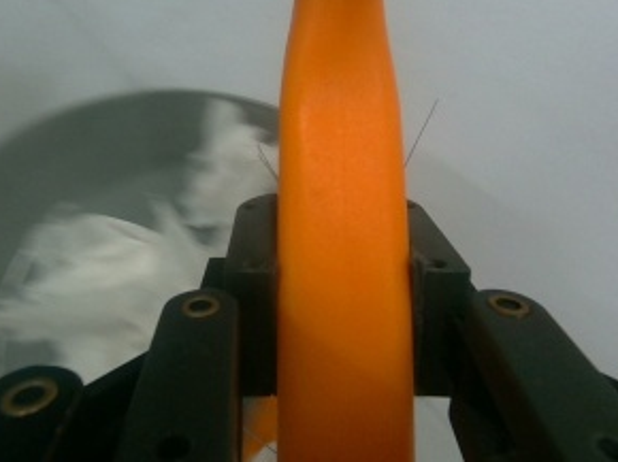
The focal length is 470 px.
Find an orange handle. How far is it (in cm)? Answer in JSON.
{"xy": [346, 386], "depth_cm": 7.5}
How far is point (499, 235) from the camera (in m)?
0.175
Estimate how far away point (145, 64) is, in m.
0.250
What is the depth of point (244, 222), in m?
0.096
